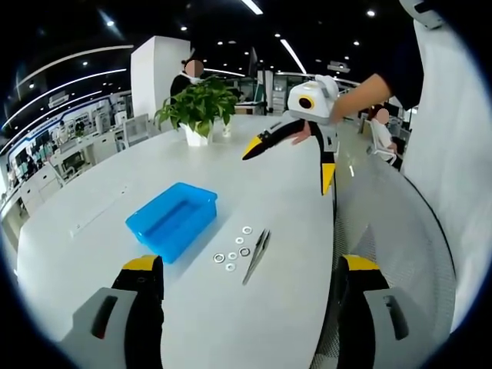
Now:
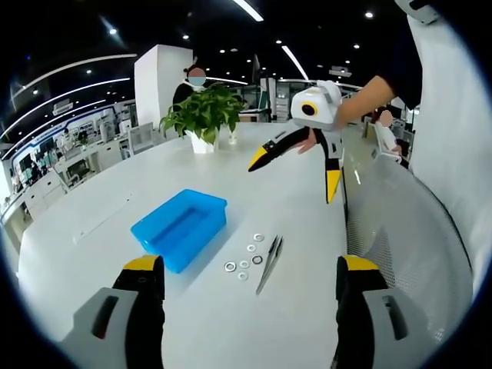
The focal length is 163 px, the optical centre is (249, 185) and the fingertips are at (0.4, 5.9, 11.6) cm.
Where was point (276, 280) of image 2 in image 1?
[262, 272]
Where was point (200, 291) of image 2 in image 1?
[190, 281]
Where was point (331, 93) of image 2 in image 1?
[329, 88]
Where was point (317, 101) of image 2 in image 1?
[314, 95]
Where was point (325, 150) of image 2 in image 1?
[320, 143]
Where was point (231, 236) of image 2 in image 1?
[221, 228]
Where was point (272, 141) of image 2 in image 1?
[267, 131]
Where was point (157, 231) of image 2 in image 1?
[150, 223]
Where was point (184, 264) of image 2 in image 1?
[176, 254]
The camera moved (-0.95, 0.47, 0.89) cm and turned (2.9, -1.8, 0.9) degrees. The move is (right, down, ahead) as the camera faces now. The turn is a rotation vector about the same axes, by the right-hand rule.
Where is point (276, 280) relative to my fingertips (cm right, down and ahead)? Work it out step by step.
Same point in image 1: (262, 272)
Lens distortion: too large to triangulate
Depth: about 21.1 cm
Right of the camera: about 4.1 cm
Down from the camera: about 14.1 cm
Offset = (right, down, depth) - fingertips = (4.1, 14.1, 21.1) - (0.4, 5.9, 11.6) = (3.7, 8.2, 9.5) cm
Between the fingers? no
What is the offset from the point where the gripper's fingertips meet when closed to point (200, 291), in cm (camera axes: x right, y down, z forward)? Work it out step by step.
Same point in image 1: (190, 281)
Lens distortion: too large to triangulate
Depth: about 19.4 cm
Right of the camera: about -7.2 cm
Down from the camera: about 15.6 cm
Offset = (right, down, depth) - fingertips = (-7.2, 15.6, 19.4) - (0.4, 5.9, 11.6) = (-7.6, 9.7, 7.8) cm
Between the fingers? no
